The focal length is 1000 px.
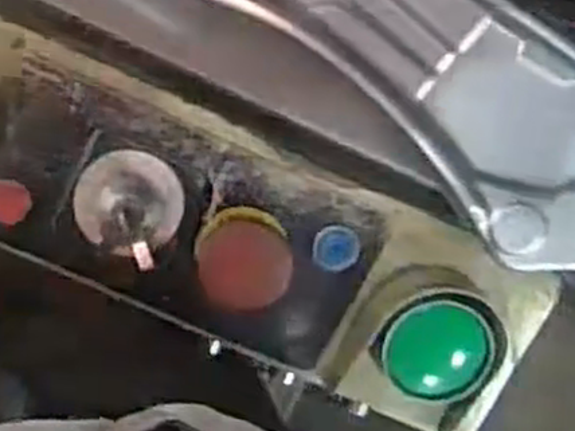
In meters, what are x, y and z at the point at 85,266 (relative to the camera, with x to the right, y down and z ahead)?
(-0.128, 0.033, 0.628)

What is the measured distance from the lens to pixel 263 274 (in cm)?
63.2

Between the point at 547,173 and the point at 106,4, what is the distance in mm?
282

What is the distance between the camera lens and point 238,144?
0.624 metres

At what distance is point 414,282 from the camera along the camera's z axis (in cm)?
66.7

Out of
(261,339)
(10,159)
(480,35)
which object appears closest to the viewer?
(480,35)

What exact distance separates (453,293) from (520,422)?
72.33 inches

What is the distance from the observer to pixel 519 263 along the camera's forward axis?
58.2 centimetres

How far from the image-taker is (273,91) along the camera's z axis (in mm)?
640

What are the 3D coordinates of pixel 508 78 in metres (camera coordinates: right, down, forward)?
(0.118, -0.074, 0.563)

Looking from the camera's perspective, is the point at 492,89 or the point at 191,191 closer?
the point at 492,89

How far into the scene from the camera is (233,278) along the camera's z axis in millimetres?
634

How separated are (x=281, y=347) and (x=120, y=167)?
0.536ft

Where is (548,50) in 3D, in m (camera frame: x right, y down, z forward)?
(0.137, -0.088, 0.553)

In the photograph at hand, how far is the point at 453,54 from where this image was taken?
553 millimetres

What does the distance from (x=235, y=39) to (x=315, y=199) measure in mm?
113

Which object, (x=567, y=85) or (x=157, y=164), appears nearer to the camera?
(x=567, y=85)

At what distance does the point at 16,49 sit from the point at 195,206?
0.489 ft

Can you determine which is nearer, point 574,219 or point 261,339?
point 574,219

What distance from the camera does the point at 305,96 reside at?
0.638 metres

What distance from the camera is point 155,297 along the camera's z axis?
647 mm

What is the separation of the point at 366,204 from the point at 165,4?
0.181m

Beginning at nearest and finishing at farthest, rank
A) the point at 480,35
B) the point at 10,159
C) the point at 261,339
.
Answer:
the point at 480,35
the point at 10,159
the point at 261,339
